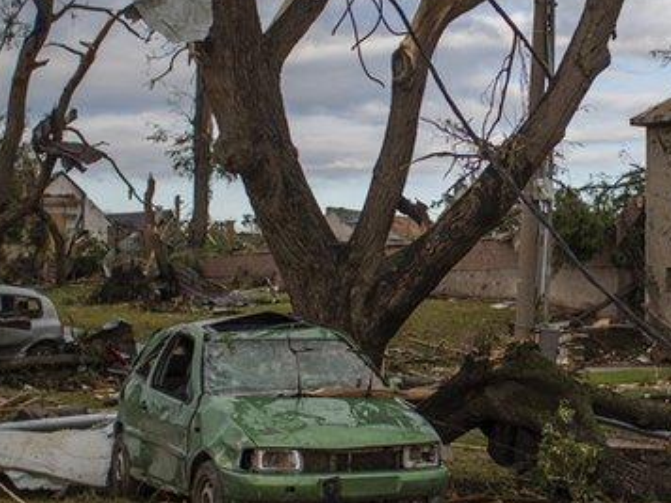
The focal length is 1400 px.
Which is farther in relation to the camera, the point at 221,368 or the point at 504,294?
the point at 504,294

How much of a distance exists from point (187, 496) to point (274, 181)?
10.4 feet

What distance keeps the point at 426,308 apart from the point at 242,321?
27.6 metres

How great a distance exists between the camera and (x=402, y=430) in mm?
10463

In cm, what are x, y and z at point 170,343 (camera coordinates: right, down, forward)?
(-139, 78, 1235)

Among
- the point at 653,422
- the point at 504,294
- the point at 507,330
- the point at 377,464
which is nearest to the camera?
the point at 377,464

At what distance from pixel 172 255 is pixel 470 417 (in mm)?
32370

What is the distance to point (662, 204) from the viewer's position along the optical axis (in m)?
34.1

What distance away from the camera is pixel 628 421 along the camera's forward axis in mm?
12252

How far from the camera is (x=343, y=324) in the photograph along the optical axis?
13017 mm

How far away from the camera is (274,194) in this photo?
12864mm

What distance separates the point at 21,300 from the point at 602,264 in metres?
18.0

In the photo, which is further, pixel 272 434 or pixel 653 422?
pixel 653 422

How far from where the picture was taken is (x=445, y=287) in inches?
1836

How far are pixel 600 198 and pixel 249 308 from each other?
1039 cm

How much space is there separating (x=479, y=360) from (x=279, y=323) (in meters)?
1.89

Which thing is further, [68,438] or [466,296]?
[466,296]

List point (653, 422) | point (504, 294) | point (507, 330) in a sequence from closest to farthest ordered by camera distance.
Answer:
point (653, 422) < point (507, 330) < point (504, 294)

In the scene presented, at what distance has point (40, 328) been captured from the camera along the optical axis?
25674 mm

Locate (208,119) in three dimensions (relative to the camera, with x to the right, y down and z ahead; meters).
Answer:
(-3.83, -4.04, 43.58)

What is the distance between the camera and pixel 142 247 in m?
48.5

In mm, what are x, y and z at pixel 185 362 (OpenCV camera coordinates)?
(-1212, 910, 11881)

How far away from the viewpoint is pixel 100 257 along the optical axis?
55440 millimetres
